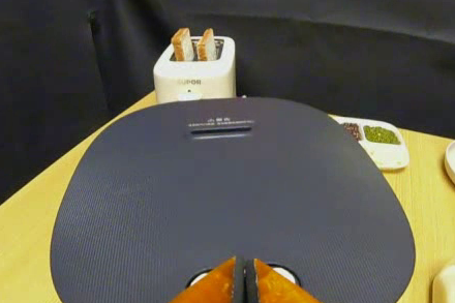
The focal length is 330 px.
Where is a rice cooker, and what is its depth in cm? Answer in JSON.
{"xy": [230, 202], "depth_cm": 17.5}
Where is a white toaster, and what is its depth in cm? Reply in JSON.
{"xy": [194, 74], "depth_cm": 44.3}
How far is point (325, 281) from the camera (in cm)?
13.6
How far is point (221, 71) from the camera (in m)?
0.458
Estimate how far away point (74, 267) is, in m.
0.132
